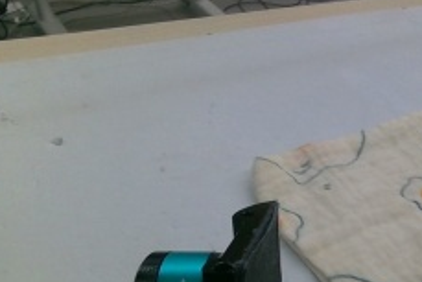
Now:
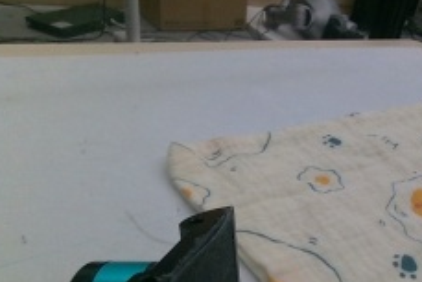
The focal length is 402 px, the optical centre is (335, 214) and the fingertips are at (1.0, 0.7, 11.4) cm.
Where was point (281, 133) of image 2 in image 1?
[376, 131]
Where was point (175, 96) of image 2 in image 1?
[255, 90]
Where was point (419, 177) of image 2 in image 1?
out of view
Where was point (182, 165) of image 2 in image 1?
[269, 186]
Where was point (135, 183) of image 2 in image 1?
[220, 211]
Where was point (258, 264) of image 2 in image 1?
out of view
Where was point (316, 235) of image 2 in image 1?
out of view
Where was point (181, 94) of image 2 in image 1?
[261, 86]
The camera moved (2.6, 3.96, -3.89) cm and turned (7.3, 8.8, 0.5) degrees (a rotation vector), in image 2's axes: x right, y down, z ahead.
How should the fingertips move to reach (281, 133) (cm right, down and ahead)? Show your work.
Match in image 1: (376, 131)
Lens distortion: small
With the camera's turn undone = (376, 131) rotated by (-7.3, -8.8, -0.5) degrees = (313, 184)
Disparity in y = 184 - 133 = 51 px
Pixels from centre = 184 - 214 = -30 px
Depth = (focal length * move down - pixels from centre * move ahead) / disparity = (402 * 3.96 - (-30) * (-3.89)) / 51 = (1591.92 - 116.7) / 51 = 1475.22 / 51 = 28.9 cm
Right of the camera = (x - centre x) * depth / focal length = (281 - 335) * 28.9 / 402 = -3.9 cm
Down from the camera = (y - centre y) * depth / focal length = (133 - 214) * 28.9 / 402 = -5.8 cm
Offset = (right, down, depth) - fingertips = (-3.9, -5.8, 28.9) - (1.0, 0.7, 11.4) = (-4.9, -6.5, 17.5) cm
Between the fingers? no
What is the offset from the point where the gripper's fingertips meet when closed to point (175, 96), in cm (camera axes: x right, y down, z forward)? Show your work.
Match in image 1: (255, 90)
Lens distortion: small
With the camera's turn undone = (255, 90) rotated by (-7.3, -8.8, -0.5) degrees = (191, 141)
Disparity in y = 141 - 96 = 45 px
Pixels from centre = 141 - 214 = -73 px
Depth = (focal length * move down - pixels from centre * move ahead) / disparity = (402 * 3.96 - (-73) * (-3.89)) / 45 = (1591.92 - 283.97) / 45 = 1307.95 / 45 = 29.1 cm
Right of the camera = (x - centre x) * depth / focal length = (175 - 335) * 29.1 / 402 = -11.6 cm
Down from the camera = (y - centre y) * depth / focal length = (96 - 214) * 29.1 / 402 = -8.5 cm
Offset = (right, down, depth) - fingertips = (-11.6, -8.5, 29.1) - (1.0, 0.7, 11.4) = (-12.6, -9.2, 17.7) cm
Between the fingers? no
